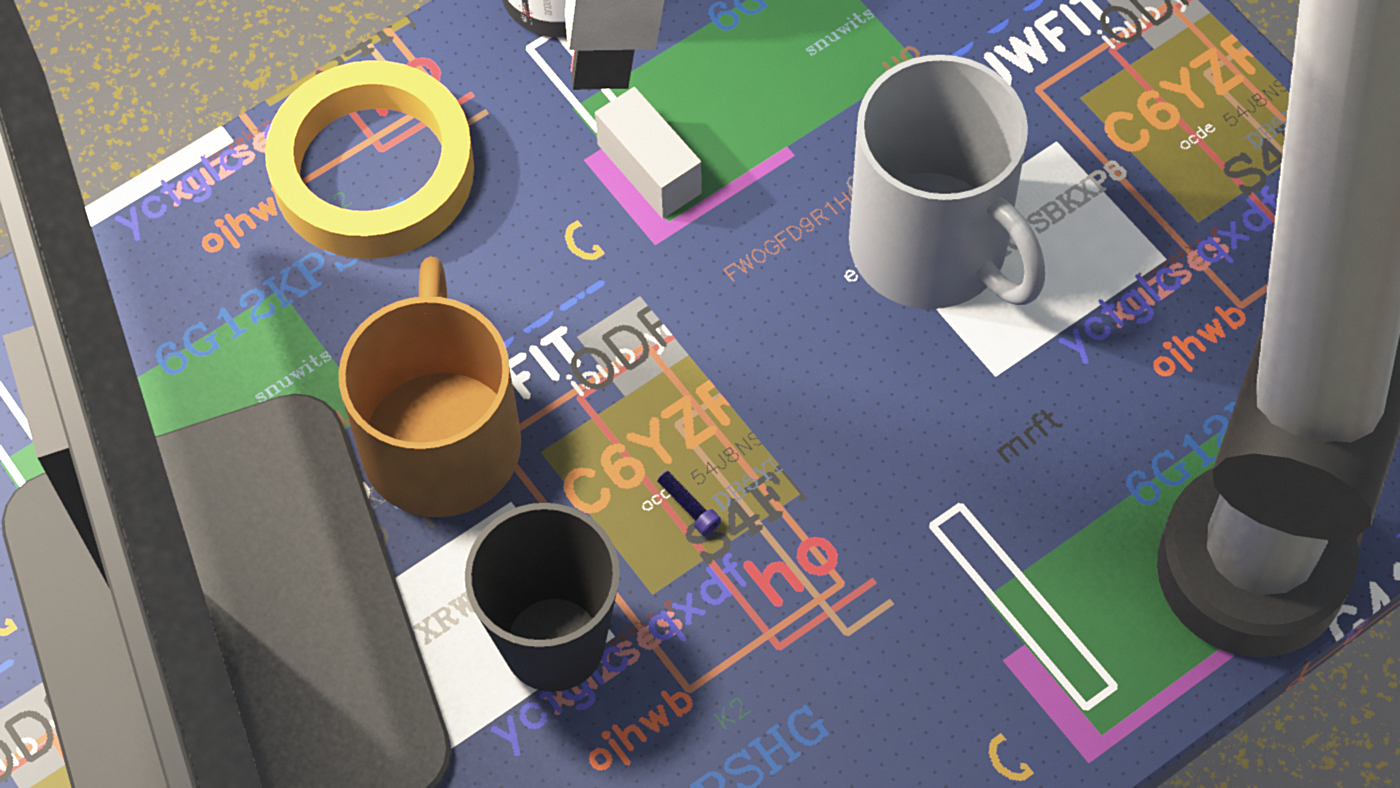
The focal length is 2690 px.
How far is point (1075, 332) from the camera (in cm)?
133.9
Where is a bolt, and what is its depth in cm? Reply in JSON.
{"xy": [690, 504], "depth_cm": 129.0}
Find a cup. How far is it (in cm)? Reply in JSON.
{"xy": [545, 592], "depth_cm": 126.9}
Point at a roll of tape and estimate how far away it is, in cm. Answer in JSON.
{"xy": [355, 96], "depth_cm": 139.0}
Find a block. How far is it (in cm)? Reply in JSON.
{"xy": [648, 152], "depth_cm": 135.2}
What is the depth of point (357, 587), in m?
1.272
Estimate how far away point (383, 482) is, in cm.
128.1
